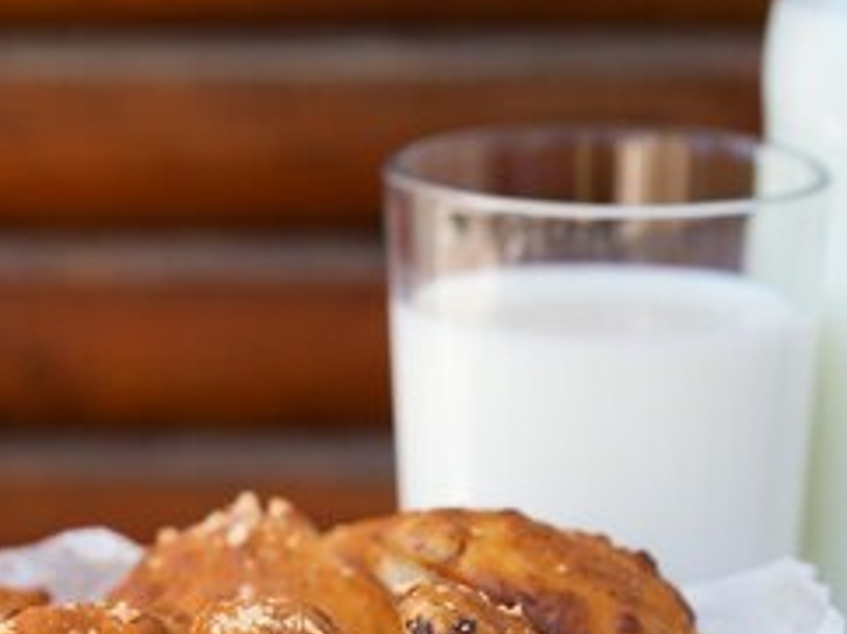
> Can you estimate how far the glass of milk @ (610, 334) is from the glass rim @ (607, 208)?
2.6 cm
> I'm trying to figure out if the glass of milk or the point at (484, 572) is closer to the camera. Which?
the point at (484, 572)
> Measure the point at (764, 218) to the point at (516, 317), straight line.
5.6 cm
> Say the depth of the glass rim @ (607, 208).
101.0 cm
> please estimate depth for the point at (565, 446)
101.8 cm
